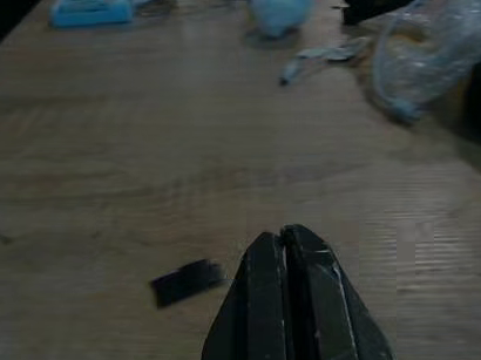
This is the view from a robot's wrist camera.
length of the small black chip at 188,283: 3.6 centimetres
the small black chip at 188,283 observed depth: 23.7 centimetres
